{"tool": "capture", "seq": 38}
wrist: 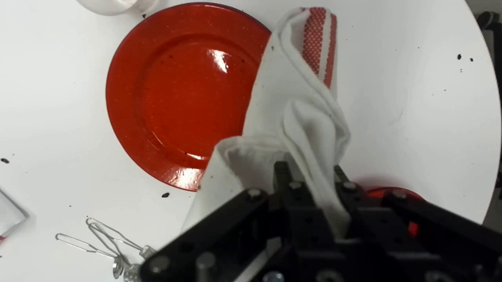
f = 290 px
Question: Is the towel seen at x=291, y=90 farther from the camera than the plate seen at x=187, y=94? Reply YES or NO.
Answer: NO.

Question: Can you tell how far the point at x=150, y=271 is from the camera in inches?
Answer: Maybe 3.1 inches.

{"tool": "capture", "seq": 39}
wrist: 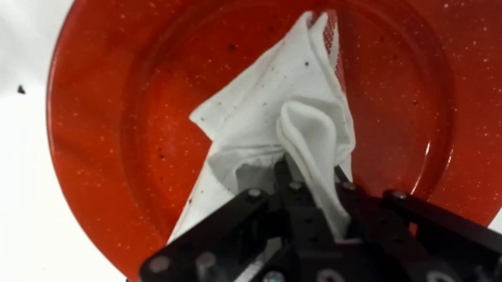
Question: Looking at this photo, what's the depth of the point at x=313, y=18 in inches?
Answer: Maybe 5.7 inches.

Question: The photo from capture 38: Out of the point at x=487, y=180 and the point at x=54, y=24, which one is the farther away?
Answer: It would be the point at x=487, y=180.

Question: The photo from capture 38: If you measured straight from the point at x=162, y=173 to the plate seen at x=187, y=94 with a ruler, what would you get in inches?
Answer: That's roughly 4.9 inches.

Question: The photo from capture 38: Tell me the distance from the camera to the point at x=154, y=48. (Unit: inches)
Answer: Looks like 14.7 inches.

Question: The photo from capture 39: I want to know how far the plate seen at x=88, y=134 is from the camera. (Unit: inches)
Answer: It's about 6.0 inches away.

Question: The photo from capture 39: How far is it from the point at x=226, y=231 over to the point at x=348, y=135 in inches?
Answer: Just about 3.3 inches.

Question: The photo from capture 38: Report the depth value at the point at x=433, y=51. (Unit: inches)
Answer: I'd estimate 15.5 inches.

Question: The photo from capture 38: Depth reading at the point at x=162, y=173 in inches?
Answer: 16.8 inches.

